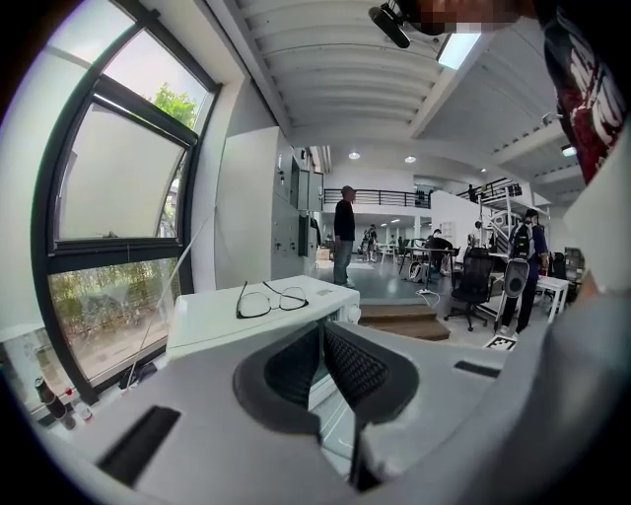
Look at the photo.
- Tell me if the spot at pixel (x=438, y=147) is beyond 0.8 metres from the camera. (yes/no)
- Yes.
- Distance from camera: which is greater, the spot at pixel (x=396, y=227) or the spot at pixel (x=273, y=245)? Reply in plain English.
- The spot at pixel (x=396, y=227) sits farther back.
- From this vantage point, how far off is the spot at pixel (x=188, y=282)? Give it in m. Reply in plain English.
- That's 0.89 metres.
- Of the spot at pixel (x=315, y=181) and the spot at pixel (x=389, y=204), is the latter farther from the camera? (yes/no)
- Yes.
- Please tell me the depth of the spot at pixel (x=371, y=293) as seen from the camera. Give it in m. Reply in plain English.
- That's 2.30 metres.
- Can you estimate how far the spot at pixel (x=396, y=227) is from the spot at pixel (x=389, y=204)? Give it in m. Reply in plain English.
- Straight line: 0.91 metres.
